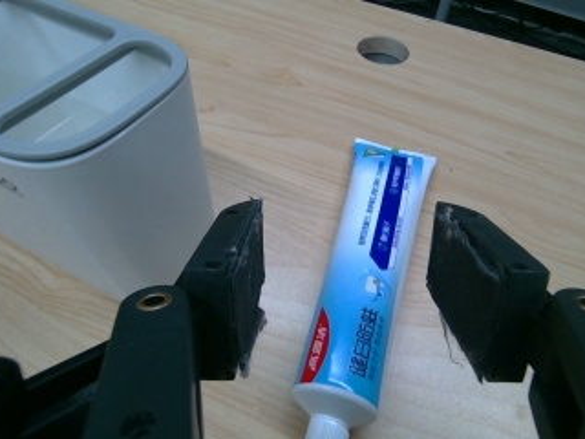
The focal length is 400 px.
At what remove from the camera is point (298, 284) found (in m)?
0.223

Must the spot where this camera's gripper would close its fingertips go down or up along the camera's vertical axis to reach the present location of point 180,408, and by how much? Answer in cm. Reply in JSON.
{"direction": "down", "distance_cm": 1.7}

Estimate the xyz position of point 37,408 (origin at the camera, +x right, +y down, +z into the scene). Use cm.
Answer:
(-3.9, 2.9, 6.3)

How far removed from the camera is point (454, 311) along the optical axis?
0.087 m

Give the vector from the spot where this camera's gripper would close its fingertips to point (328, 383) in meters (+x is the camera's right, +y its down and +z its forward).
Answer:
(-0.001, 0.058, 0.045)

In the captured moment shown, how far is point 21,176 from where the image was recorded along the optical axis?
12.9 cm

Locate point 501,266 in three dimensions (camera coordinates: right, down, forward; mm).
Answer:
(38, 9, 70)

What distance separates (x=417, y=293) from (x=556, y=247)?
0.100 metres

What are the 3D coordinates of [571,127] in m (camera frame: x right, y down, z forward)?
(0.227, -0.075, 0.309)

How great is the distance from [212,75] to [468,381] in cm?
29.4

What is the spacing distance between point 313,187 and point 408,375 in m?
0.130

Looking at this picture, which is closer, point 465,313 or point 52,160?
point 465,313

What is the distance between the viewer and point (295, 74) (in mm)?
344

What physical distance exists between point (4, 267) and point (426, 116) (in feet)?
0.989

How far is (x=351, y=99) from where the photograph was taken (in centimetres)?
32.4

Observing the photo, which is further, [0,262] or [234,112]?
[234,112]

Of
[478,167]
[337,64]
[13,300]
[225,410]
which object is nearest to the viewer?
[225,410]

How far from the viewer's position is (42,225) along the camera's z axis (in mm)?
166

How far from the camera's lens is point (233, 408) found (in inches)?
7.29

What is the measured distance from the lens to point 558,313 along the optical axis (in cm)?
6.4

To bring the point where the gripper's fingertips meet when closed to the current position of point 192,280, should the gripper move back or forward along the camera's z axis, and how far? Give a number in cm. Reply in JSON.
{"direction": "back", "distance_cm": 3.8}

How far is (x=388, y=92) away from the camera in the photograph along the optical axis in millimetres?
331

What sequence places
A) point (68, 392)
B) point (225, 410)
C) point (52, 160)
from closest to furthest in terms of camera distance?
point (68, 392)
point (52, 160)
point (225, 410)

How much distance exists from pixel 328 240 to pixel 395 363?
0.080 m

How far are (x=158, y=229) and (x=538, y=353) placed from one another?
5.93 inches

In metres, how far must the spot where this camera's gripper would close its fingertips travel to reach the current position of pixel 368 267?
0.086

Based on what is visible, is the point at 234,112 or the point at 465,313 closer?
the point at 465,313
